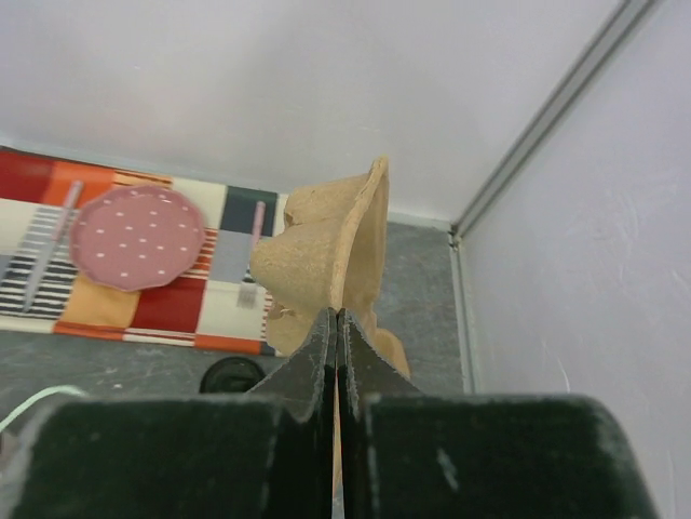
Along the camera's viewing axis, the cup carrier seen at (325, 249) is 15 centimetres out.
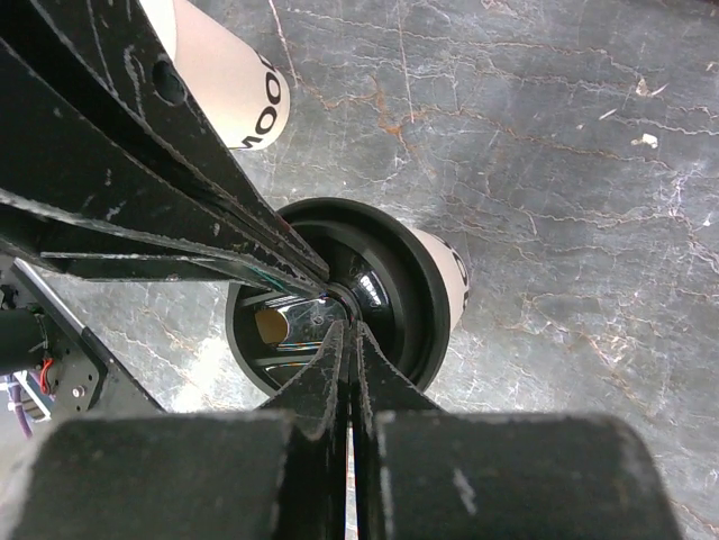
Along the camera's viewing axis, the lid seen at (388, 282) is 14 centimetres out.
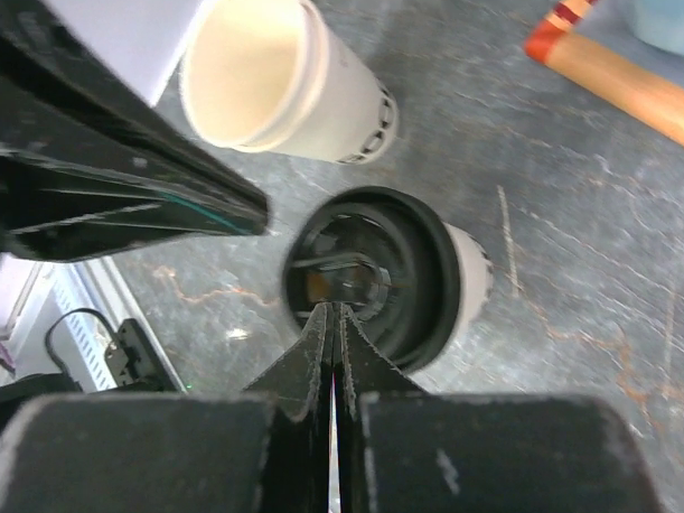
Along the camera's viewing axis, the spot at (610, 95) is 23 centimetres out.
